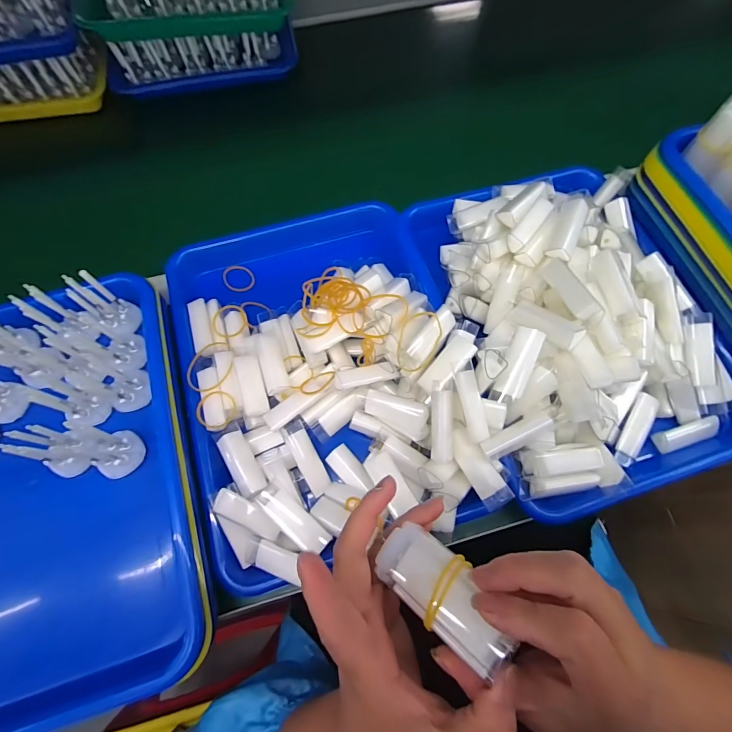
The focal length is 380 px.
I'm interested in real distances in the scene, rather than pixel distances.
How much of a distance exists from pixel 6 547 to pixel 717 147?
2.460 ft

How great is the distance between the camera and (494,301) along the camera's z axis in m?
0.339

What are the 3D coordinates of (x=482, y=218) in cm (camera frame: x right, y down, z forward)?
(11.3, -14.5, 37.6)

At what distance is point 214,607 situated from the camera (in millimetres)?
274

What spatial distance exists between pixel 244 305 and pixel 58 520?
1.016ft

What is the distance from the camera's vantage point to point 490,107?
1408mm

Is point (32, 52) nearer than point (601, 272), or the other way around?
point (601, 272)

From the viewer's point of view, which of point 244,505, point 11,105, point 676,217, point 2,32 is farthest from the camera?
point 11,105

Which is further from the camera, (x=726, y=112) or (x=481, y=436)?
(x=726, y=112)

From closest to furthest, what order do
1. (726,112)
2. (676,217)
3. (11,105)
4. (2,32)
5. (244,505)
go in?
(244,505)
(726,112)
(676,217)
(2,32)
(11,105)

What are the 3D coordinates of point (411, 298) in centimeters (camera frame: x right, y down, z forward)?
(4.3, -6.5, 36.6)

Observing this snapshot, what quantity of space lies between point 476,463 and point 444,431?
0.035 metres

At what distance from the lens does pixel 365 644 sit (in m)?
0.169

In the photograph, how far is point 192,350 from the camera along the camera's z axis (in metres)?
0.357

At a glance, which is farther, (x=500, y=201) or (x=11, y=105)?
(x=11, y=105)

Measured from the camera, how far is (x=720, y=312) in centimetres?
36.1

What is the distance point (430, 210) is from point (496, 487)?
0.278 meters

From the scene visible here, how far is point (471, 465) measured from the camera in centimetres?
29.7

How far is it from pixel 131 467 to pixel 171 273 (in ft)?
0.629

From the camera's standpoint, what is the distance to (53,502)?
405 millimetres

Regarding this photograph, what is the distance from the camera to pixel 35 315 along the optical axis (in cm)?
31.2

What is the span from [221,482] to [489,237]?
327 mm

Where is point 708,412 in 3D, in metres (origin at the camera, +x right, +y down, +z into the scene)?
(0.305, 0.042, 0.343)
